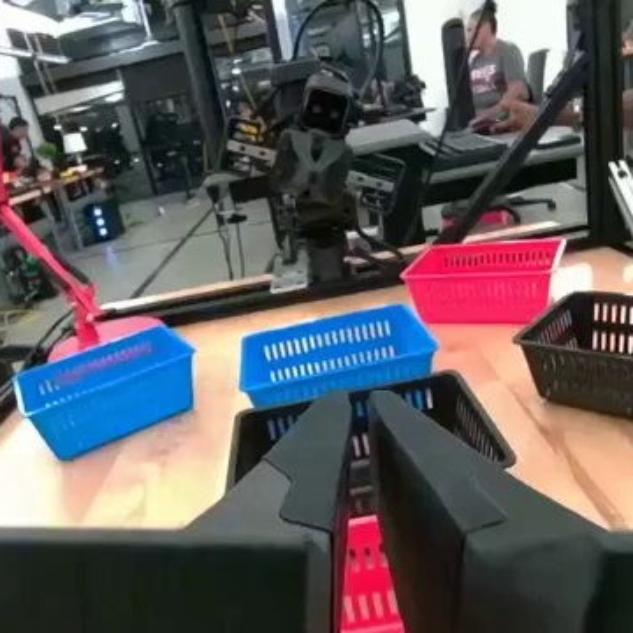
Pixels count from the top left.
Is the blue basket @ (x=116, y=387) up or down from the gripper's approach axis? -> down
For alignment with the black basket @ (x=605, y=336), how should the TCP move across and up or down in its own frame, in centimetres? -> right 23.6 and down 11.4
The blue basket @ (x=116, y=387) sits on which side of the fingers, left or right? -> left
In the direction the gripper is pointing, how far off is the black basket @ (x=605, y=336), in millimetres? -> 337
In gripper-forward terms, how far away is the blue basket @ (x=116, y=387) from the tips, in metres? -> 0.342
